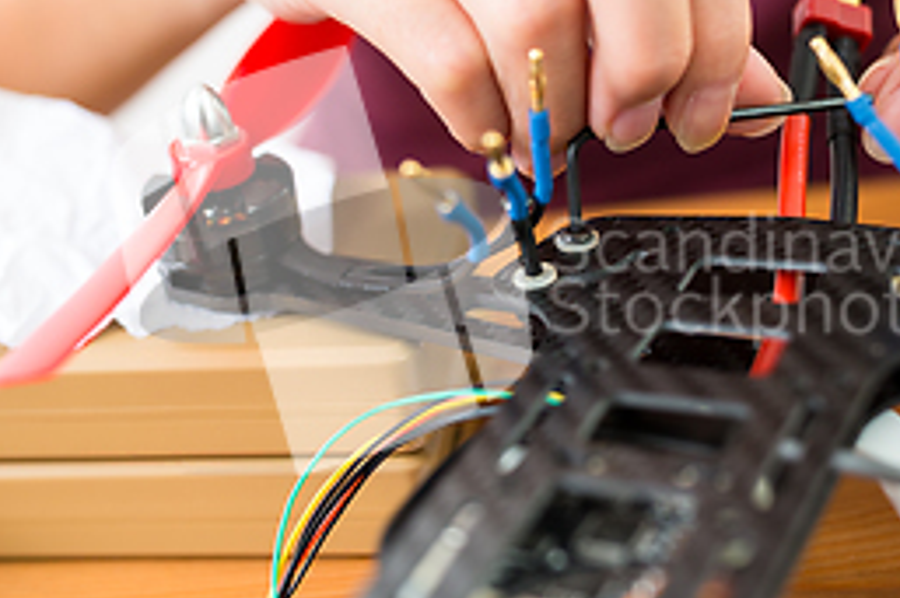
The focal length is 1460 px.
(1) At what distance from the camera does the wire bundle at 344,494 appear?
Options: 0.278 metres | 0.579 metres
Solution: 0.278 metres
(2) Which lies at the greater depth: the crumpled tissue or the black cable at 733,117?
Options: the crumpled tissue | the black cable
Solution: the crumpled tissue
